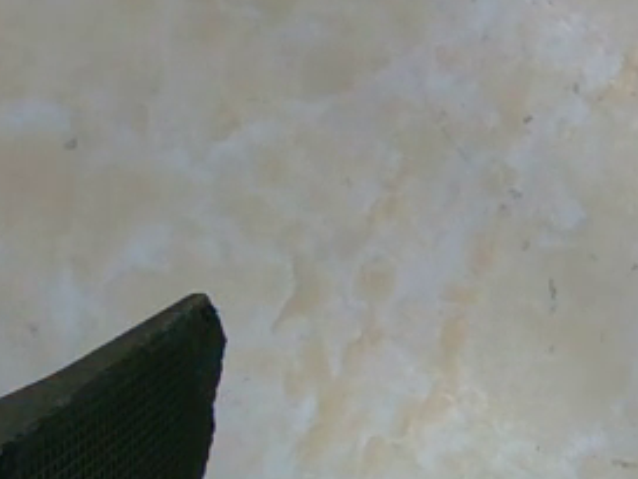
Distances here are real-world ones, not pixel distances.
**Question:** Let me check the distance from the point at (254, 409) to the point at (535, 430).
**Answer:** That's roughly 10.2 cm.

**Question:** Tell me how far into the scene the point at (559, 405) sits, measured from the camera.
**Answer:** 37.2 cm from the camera.

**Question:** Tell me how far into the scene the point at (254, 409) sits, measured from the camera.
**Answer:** Around 37.0 cm.

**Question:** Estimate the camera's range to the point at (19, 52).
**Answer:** 36.6 cm or so.

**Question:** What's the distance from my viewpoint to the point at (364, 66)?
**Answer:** It's about 36.6 cm away.

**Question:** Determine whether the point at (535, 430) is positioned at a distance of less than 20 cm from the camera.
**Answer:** No

